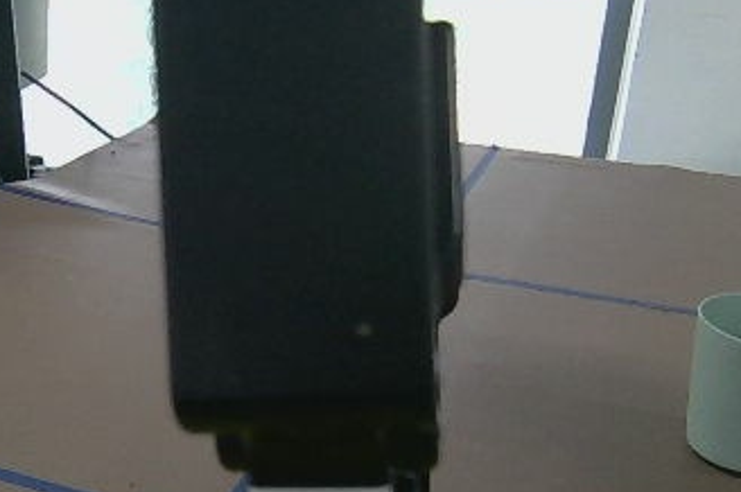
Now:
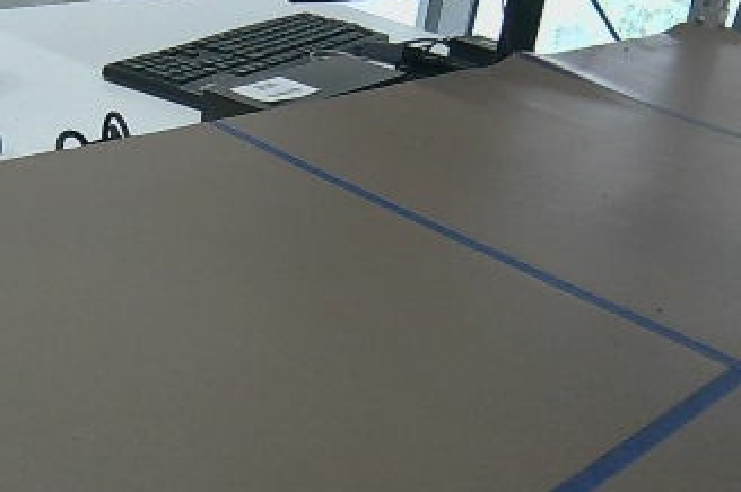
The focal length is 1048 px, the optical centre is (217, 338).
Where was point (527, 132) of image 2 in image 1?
[12, 287]
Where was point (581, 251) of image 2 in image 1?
[63, 432]
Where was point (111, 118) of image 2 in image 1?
out of view
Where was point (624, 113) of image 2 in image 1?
[109, 237]
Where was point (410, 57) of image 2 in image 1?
out of view
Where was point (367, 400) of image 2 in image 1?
out of view
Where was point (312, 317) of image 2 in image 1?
out of view
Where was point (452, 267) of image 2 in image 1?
out of view
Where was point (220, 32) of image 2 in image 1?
out of view
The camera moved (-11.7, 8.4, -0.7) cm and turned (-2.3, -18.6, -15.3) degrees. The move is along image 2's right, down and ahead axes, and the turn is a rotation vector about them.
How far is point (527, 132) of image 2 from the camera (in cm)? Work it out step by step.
Match in image 1: (12, 287)
Lens distortion: small
Corrected for the turn = (12, 287) rotated by (2.3, 18.6, 15.3) degrees = (378, 239)
Shift in x = 378 − 527 = -149 px
Pixels from centre = 378 − 217 = 161 px
Depth = (focal length × move right − pixels from centre × move ahead) ÷ shift = (1048 × (-11.7) − 161 × (-0.7)) ÷ (-149) = (-12261.6 − (-112.7)) ÷ (-149) = -12148.9 ÷ (-149) = 81.5 cm
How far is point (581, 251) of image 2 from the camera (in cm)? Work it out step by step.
Match in image 1: (63, 432)
Lens distortion: small
Corrected for the turn = (63, 432) rotated by (2.3, 18.6, 15.3) degrees = (388, 392)
Shift in x = 388 − 581 = -193 px
Pixels from centre = 388 − 217 = 171 px
Depth = (focal length × move right − pixels from centre × move ahead) ÷ shift = (1048 × (-11.7) − 171 × (-0.7)) ÷ (-193) = (-12261.6 − (-119.7)) ÷ (-193) = -12141.9 ÷ (-193) = 62.9 cm
